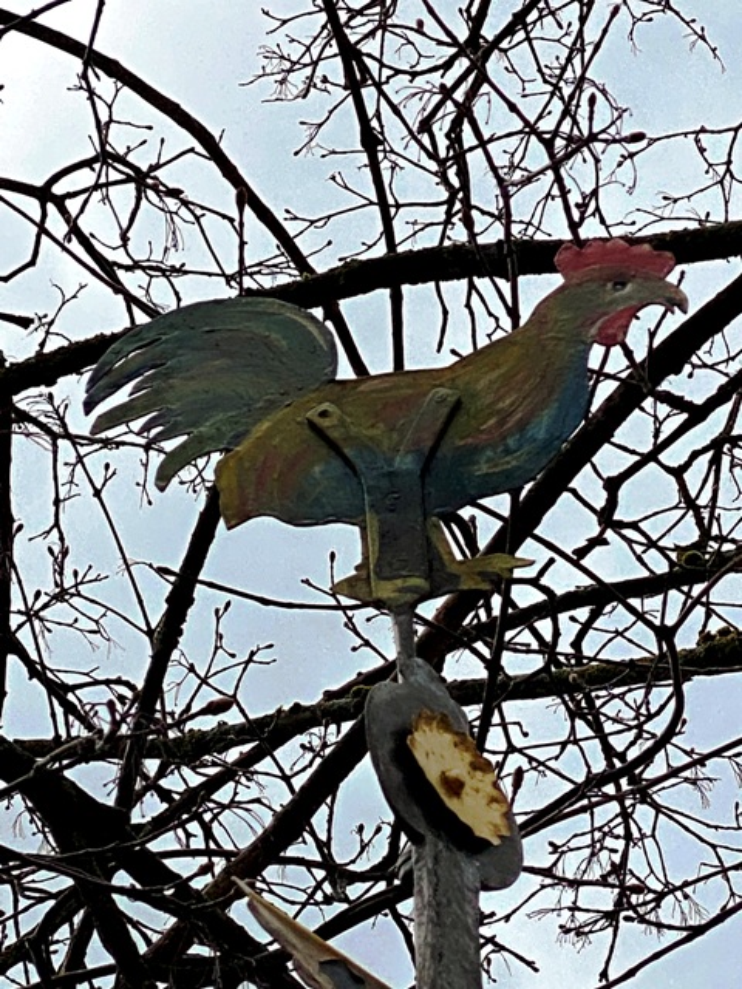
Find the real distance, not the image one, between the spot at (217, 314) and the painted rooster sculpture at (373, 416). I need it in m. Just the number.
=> 0.22
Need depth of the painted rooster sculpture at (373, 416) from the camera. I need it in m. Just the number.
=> 2.06
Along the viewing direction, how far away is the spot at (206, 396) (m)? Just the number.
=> 2.15
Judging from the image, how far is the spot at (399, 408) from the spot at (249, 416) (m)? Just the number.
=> 0.16
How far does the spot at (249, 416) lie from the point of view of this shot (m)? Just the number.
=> 2.12
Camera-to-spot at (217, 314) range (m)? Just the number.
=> 2.17
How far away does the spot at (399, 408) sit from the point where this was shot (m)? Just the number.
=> 2.06
